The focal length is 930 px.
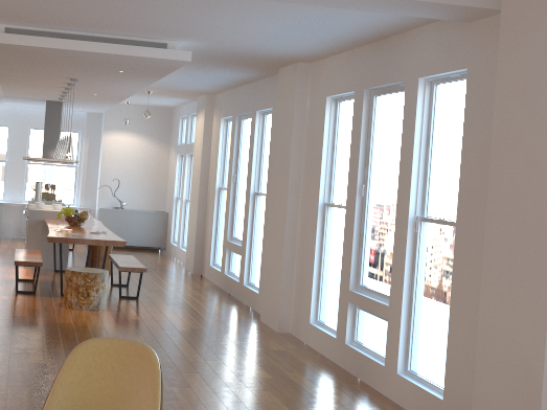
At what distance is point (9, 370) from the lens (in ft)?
21.8

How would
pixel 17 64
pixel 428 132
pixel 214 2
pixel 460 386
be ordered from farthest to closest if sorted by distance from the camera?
pixel 17 64
pixel 428 132
pixel 214 2
pixel 460 386

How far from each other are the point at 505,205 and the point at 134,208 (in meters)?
12.9

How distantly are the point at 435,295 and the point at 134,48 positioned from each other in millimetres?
3472

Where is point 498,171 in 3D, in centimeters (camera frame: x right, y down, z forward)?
(125, -19, 534)

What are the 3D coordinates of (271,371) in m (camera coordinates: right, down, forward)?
(-0.02, 1.32, 7.47)

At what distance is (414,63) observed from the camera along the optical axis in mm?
6839

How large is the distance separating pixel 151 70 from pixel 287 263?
7.77ft

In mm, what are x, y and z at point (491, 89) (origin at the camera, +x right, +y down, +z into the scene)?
(1307, -701, 5729)

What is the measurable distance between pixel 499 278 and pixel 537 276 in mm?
378

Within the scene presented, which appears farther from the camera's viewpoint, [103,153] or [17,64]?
[103,153]

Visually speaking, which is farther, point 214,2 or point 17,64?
point 17,64

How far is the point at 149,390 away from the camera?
415 cm

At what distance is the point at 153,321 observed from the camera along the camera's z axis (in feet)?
30.6

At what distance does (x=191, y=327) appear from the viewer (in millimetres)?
9174

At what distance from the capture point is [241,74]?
1078 cm

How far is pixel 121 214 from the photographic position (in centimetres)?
1707

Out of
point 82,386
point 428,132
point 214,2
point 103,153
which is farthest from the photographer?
point 103,153

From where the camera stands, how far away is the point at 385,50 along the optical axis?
7.40m

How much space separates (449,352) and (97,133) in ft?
41.8

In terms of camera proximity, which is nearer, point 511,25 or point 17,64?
point 511,25

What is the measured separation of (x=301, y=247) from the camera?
30.2 ft

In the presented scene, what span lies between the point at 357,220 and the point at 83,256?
8234mm
